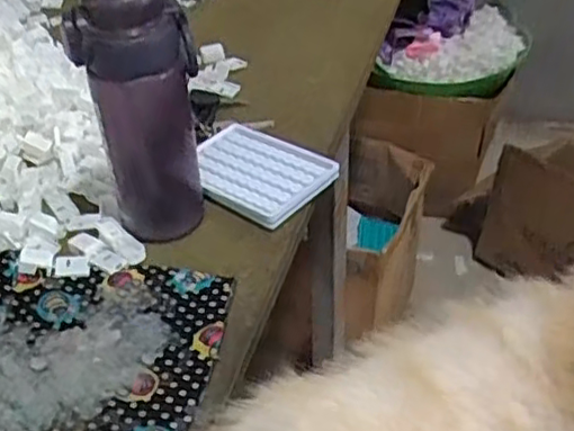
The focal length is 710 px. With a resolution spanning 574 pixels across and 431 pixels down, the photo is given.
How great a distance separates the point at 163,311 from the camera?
531mm

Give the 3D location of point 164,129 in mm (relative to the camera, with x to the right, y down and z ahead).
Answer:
(-97, -68, 569)

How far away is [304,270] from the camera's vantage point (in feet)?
3.458

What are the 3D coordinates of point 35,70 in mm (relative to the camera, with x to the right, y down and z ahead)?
(-255, -146, 722)

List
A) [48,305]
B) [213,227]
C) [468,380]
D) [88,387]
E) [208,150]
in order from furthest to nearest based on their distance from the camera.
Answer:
[208,150] > [213,227] > [48,305] > [88,387] > [468,380]

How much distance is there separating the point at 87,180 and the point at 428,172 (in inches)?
30.16

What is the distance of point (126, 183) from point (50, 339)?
143 mm

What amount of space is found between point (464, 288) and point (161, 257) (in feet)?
3.524

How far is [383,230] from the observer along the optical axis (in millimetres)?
1388

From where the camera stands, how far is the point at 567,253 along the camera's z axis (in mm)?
1191

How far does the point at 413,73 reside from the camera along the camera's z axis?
151.6 centimetres

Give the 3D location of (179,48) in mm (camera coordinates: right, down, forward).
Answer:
(-78, -120, 525)

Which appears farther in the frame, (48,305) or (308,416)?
(48,305)

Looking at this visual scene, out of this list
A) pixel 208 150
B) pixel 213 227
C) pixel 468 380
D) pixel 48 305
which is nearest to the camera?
pixel 468 380

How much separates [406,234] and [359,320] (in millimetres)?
197

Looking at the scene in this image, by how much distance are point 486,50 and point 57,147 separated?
1052 mm

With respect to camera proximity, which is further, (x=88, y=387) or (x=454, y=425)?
(x=88, y=387)

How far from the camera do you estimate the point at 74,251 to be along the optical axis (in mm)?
580

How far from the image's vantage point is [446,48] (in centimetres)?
153.9

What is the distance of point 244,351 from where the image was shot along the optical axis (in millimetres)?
502

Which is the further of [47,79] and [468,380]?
[47,79]

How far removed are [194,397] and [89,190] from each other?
261 mm

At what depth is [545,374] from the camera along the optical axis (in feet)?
1.046
